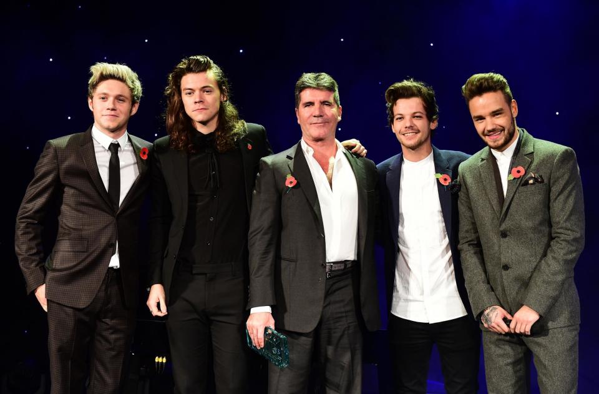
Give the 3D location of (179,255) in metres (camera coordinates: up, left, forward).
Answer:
(-0.32, 0.66, 2.86)

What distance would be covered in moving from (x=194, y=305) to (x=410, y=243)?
1209 mm

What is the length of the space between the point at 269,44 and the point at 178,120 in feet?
4.61

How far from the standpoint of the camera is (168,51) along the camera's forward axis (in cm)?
408

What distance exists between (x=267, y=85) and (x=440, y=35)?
1362 mm

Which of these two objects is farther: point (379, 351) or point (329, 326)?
point (379, 351)

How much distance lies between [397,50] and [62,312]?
2.92m

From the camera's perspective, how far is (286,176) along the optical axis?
9.00 feet

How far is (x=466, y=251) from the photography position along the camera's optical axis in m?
2.72

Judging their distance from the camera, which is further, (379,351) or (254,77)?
(254,77)

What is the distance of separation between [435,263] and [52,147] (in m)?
2.16

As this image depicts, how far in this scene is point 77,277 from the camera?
9.09ft

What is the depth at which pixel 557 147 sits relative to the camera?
256 centimetres

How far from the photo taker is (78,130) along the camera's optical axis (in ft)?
13.4

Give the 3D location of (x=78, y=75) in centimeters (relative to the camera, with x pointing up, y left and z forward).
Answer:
(95, 172, 406)

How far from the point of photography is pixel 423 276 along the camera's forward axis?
2.79 m

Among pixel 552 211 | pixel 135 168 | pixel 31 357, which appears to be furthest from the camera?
pixel 31 357

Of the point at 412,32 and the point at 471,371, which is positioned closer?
the point at 471,371

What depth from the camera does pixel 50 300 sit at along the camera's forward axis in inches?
109

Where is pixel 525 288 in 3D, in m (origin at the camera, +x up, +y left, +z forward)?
(-0.44, -1.10, 2.54)

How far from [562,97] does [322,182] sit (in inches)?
84.6

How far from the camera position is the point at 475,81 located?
2732 mm

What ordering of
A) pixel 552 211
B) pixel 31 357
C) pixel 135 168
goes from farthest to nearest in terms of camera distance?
1. pixel 31 357
2. pixel 135 168
3. pixel 552 211
